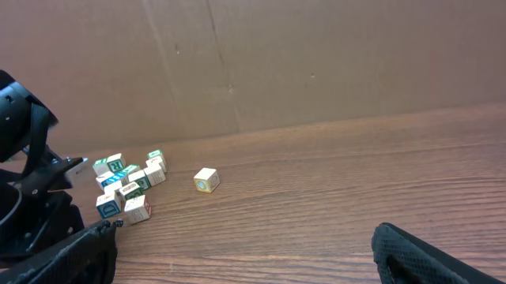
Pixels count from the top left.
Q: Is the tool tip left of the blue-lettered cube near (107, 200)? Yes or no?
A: no
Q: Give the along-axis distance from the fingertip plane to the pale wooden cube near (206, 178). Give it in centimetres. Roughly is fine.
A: 30 centimetres
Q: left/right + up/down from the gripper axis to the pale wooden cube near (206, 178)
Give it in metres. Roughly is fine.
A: 0.08 metres to the left, 0.17 metres down
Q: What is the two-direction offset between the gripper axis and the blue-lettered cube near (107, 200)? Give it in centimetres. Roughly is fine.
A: 24 centimetres to the left, 20 centimetres down
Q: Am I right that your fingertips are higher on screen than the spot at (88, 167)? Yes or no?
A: no
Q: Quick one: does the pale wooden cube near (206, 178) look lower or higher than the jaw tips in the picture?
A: higher
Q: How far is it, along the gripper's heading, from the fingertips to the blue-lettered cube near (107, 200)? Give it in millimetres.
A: 277 millimetres
